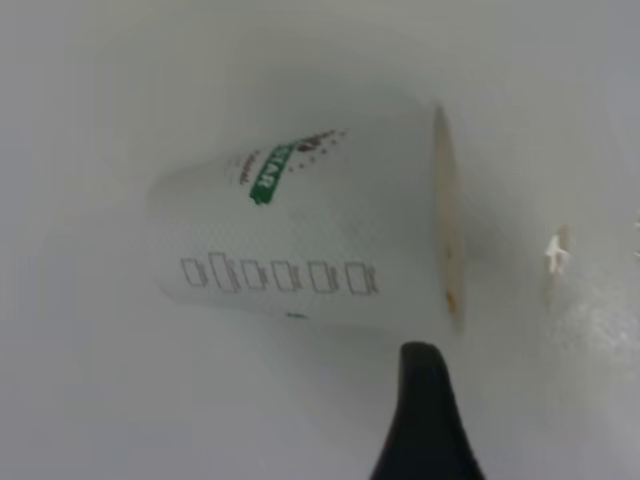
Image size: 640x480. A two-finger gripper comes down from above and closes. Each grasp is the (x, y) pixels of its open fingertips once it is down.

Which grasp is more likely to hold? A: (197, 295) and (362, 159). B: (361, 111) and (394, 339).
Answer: B

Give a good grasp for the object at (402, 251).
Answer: [[265, 125], [304, 343]]

